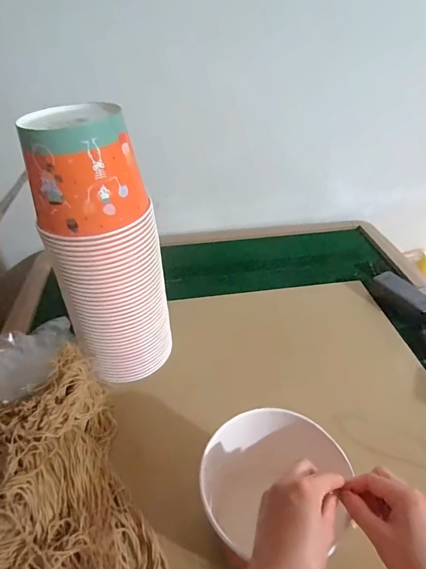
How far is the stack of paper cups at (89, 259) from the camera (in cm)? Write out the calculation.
Edges: (59, 106), (146, 377)
Real size ≈ 42.8 cm
Size in the image = √((146 − 59)² + (377 − 106)²) = 285 px
Focal length ≈ 390 px
Depth = focal length × real size ÷ size in the image = 390 × 42.8 ÷ 285 = 58.6 cm
